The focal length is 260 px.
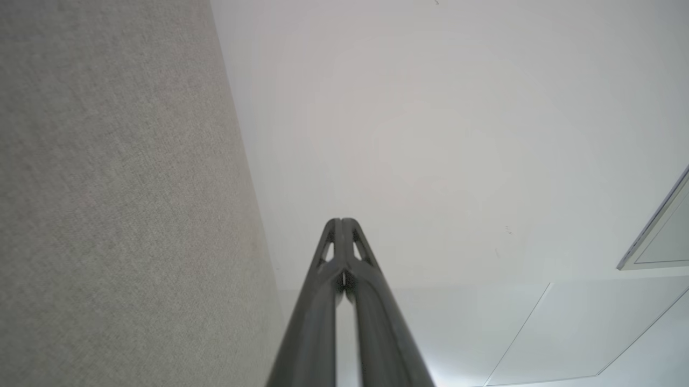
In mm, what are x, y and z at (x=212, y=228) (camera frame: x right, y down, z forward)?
(-138, 48, 282)

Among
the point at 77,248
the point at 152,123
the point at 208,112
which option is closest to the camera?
the point at 77,248

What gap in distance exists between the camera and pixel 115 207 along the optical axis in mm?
166

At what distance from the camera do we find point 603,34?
0.396 meters

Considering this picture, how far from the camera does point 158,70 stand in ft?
0.696

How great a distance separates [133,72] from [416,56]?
37.6 cm

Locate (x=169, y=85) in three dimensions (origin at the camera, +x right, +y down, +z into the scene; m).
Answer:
(-0.147, -0.083, 0.225)

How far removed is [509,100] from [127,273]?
0.533 metres

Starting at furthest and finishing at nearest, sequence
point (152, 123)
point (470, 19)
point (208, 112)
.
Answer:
point (470, 19), point (208, 112), point (152, 123)

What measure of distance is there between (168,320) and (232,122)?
0.798 ft

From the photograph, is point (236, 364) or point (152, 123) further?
point (236, 364)

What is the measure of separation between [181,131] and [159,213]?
0.078 meters

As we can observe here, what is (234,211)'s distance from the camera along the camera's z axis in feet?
1.126

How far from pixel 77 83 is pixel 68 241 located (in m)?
0.088

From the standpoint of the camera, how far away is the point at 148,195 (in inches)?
7.64

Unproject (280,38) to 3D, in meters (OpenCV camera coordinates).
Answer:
(-0.098, -0.230, 0.423)

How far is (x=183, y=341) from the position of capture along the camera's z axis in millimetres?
227

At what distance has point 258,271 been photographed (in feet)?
1.422

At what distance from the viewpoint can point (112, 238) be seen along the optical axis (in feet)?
0.534

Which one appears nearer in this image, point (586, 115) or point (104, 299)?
point (104, 299)

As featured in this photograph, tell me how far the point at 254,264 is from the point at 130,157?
0.272 metres

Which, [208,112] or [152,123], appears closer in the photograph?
[152,123]

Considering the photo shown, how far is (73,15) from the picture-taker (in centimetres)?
14.2
